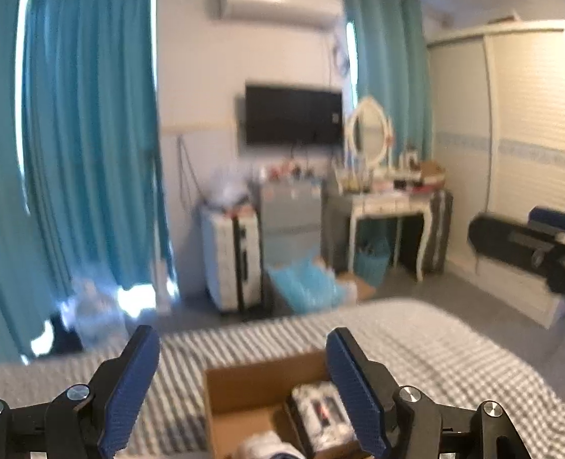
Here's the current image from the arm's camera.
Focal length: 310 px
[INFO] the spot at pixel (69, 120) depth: 159 cm
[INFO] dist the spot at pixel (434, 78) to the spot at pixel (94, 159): 282 cm
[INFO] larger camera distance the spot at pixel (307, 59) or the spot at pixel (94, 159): The spot at pixel (307, 59)
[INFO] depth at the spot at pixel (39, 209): 158 cm
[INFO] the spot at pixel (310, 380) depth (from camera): 44 cm
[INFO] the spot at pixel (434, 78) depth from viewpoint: 232 cm
